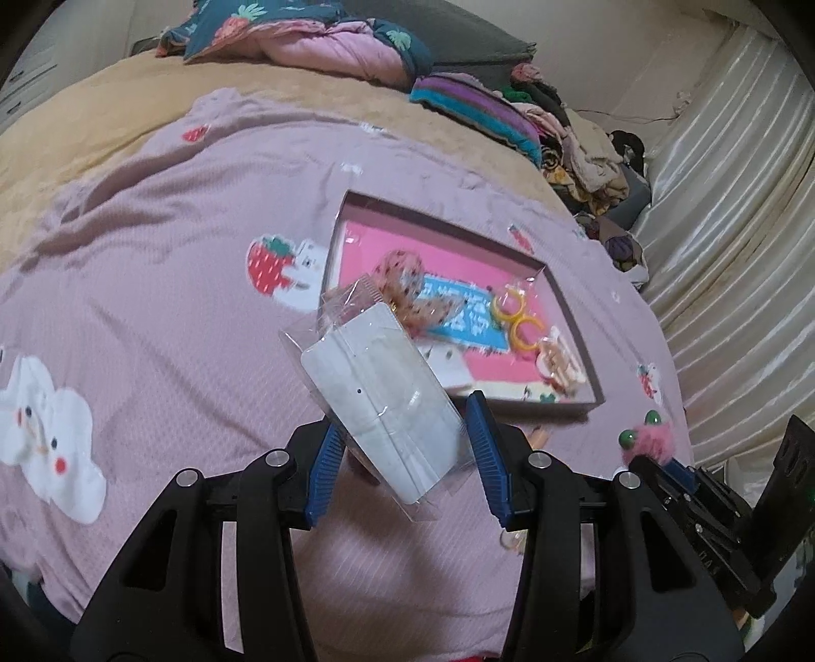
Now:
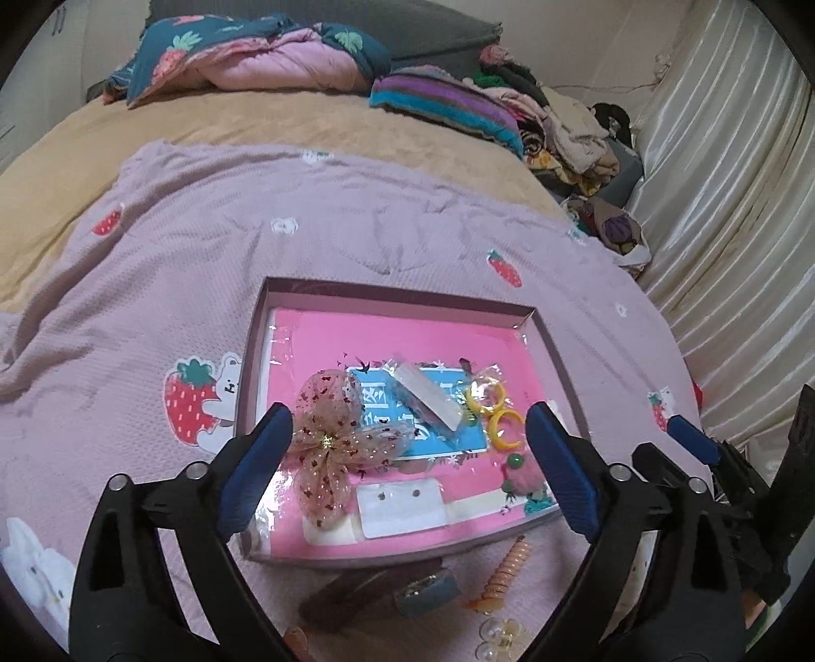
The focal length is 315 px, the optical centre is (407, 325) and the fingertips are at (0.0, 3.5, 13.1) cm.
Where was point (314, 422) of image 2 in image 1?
[384, 290]
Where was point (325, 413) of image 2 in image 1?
[394, 282]
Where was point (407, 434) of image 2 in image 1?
[458, 305]
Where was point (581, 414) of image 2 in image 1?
[584, 348]
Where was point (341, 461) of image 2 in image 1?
[404, 319]
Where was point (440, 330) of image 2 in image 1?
[472, 263]
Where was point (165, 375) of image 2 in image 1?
[251, 242]
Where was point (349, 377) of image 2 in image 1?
[417, 258]
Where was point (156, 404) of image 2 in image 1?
[237, 262]
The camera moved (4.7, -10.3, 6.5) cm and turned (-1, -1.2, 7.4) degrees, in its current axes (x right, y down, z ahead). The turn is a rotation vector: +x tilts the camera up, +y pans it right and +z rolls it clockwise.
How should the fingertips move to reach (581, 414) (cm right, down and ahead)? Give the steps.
Same point in image 1: (584, 348)
Lens distortion: too large to triangulate
Depth: about 27.6 cm
Right of the camera: about 17.8 cm
Down from the camera: about 9.2 cm
From the fingertips = (right, down, depth) - fingertips = (17.8, 9.2, 27.6) - (0.0, 3.5, 13.1) = (17.8, 5.7, 14.5) cm
Is that point where the fingertips would close? no
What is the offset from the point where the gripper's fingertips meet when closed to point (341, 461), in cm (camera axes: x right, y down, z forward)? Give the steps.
Same point in image 1: (404, 319)
Lens distortion: too large to triangulate
Depth: about 19.4 cm
Right of the camera: about -4.5 cm
Down from the camera: about 9.2 cm
From the fingertips = (right, down, depth) - fingertips = (-4.5, 9.2, 19.4) - (0.0, 3.5, 13.1) = (-4.5, 5.7, 6.3) cm
Is that point where the fingertips would close? no
